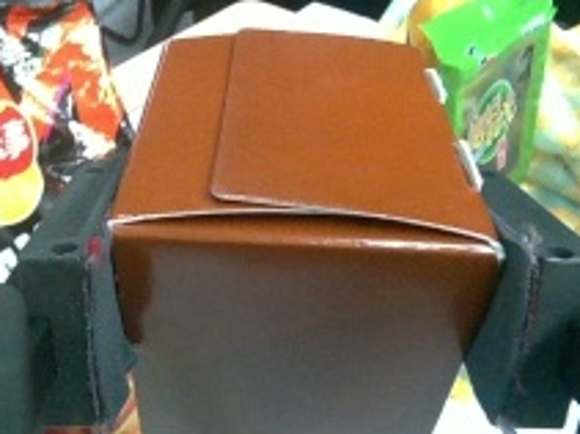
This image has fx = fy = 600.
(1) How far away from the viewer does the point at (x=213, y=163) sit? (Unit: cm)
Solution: around 9.0 cm
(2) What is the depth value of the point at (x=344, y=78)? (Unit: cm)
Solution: around 12.3 cm
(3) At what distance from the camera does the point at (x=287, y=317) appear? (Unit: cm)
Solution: around 8.8 cm
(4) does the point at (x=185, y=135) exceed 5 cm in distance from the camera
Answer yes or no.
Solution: yes
